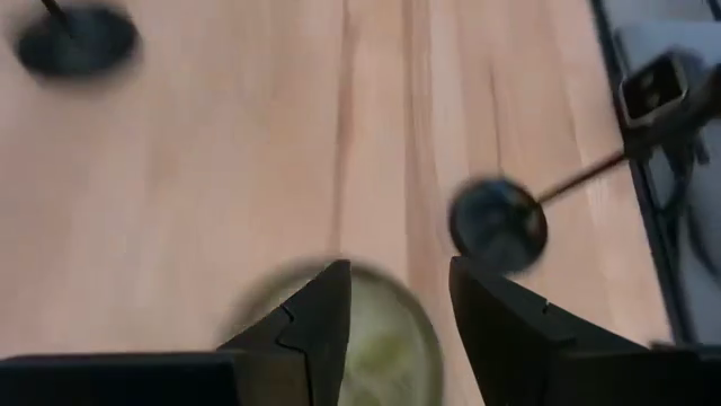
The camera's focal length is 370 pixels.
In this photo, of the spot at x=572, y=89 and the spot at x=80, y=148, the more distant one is the spot at x=572, y=89.
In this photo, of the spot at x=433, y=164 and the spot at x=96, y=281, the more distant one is the spot at x=433, y=164.
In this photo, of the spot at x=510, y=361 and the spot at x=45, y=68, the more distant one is the spot at x=45, y=68.
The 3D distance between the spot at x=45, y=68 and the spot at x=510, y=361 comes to 289 mm.
